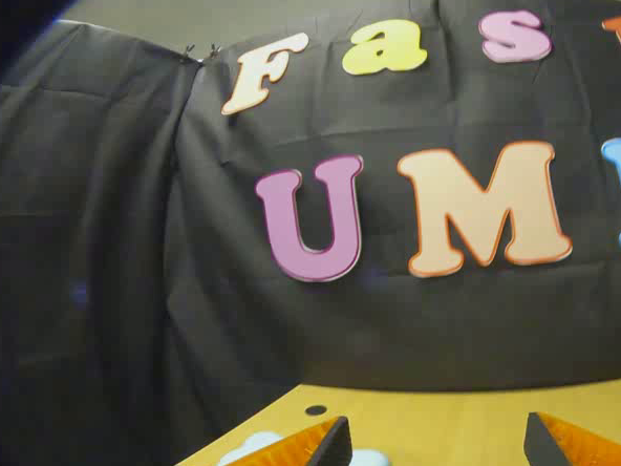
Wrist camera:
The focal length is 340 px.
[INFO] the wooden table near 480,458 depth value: 0.338 m
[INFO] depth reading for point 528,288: 0.522 m
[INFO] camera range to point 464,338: 0.581 m
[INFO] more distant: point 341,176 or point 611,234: point 341,176
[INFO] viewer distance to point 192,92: 1.098 m
